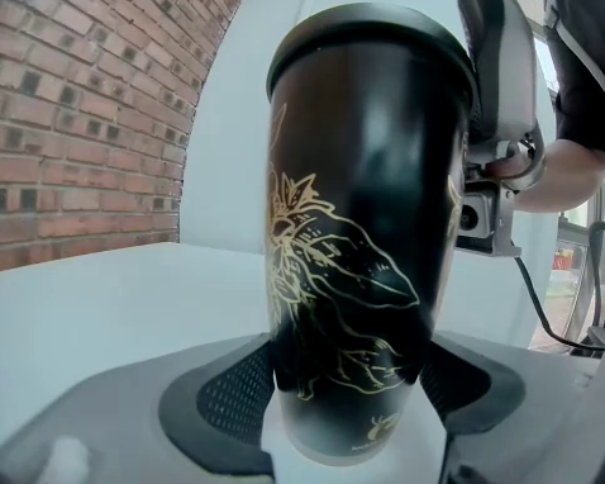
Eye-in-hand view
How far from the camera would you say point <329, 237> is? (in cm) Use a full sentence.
The z-distance from the camera to point <329, 237> is 6.0 cm.
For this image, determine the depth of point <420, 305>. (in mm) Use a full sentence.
The z-distance from the camera to point <420, 305> is 60 mm.
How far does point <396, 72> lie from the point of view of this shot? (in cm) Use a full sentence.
From the lens, point <396, 72> is about 4.4 cm away.
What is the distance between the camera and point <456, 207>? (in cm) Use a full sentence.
From the viewpoint of this photo, point <456, 207> is 5.4 cm away.
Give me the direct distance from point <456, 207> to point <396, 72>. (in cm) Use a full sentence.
From point <456, 207> to point <396, 72> it is 5.2 cm.
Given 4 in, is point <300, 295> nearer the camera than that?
Yes.
